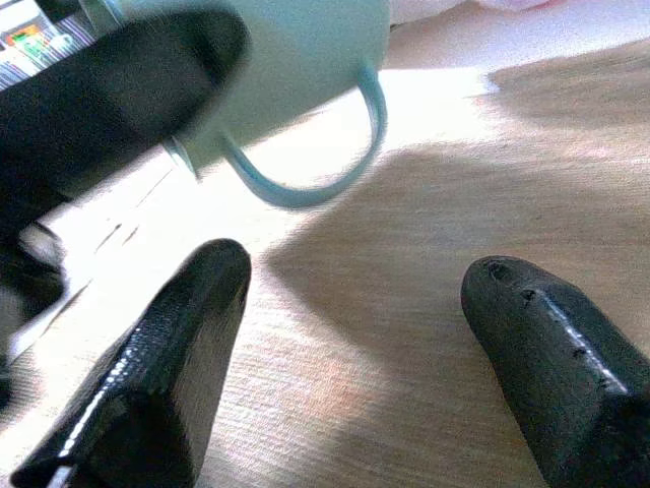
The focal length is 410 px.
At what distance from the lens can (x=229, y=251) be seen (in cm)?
9.3

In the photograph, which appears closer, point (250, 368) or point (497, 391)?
point (497, 391)

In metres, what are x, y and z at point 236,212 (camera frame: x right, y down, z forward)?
(-0.040, -0.010, 0.191)

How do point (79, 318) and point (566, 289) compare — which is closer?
point (566, 289)

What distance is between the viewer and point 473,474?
0.075 m

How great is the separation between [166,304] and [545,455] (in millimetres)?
70

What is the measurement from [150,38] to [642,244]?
0.395ft

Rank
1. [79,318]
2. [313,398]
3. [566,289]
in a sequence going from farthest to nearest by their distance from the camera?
[79,318] → [313,398] → [566,289]

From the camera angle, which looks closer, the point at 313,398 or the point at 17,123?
the point at 17,123

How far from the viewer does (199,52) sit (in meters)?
0.095

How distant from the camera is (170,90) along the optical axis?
0.094 meters

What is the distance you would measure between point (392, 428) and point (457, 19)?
257 millimetres

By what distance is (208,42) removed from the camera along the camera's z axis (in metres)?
0.096

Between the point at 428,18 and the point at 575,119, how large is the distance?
0.173 meters

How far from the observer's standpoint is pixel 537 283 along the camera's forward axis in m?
0.075

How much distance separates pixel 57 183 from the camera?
0.089m

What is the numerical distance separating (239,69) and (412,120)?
0.100 metres

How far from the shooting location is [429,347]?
9.9 cm

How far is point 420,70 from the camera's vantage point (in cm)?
22.6

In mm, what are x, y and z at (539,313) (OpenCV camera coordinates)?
(37, 13, 70)

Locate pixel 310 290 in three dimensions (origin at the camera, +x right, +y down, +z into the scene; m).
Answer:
(-0.004, 0.017, 0.131)

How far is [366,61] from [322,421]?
0.107 meters

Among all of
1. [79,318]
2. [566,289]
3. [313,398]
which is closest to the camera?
[566,289]
